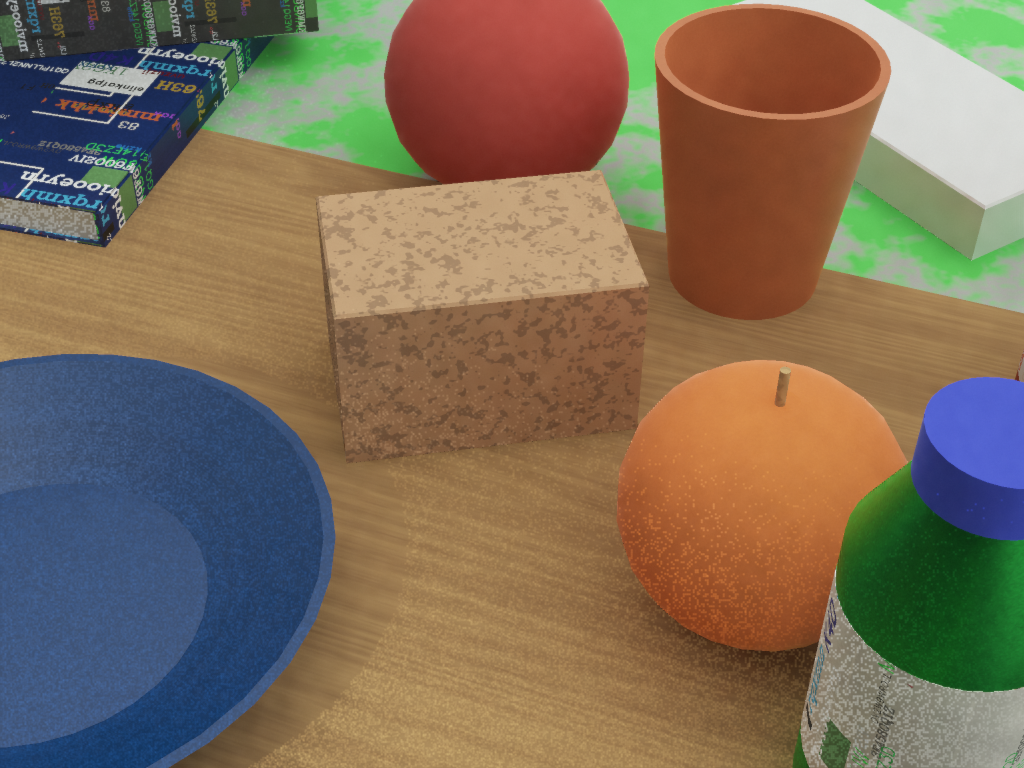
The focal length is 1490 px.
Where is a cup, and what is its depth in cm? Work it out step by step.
Position in the image: (758, 166)
Edge pixels: (659, 124), (849, 192)
Size in the image = sqrt((849 - 659)^2 + (192 - 124)^2) = 202 px
True size: about 6.1 cm
Distance from the camera = focal length * true size / size in the image = 1490 * 6.1 / 202 = 45.0 cm
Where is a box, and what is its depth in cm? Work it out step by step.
Position in the image: (481, 314)
Edge pixels: (328, 330), (647, 299)
Size in the image = sqrt((647 - 328)^2 + (330 - 299)^2) = 321 px
True size: about 8.6 cm
Distance from the camera = focal length * true size / size in the image = 1490 * 8.6 / 321 = 39.9 cm
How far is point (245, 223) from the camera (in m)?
0.510
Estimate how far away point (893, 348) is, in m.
0.463
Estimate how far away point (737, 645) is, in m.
0.355
